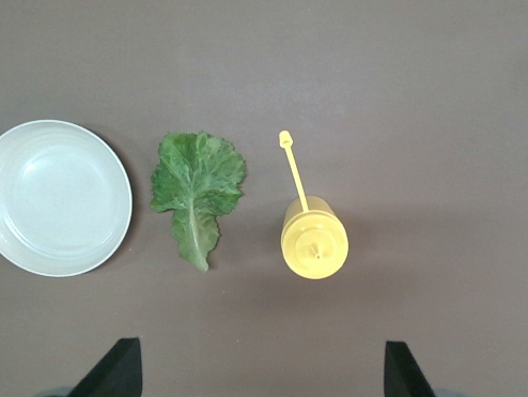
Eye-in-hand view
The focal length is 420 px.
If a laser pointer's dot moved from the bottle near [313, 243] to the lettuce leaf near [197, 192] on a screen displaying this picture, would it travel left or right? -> left
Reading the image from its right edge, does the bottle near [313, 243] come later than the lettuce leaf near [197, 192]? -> no
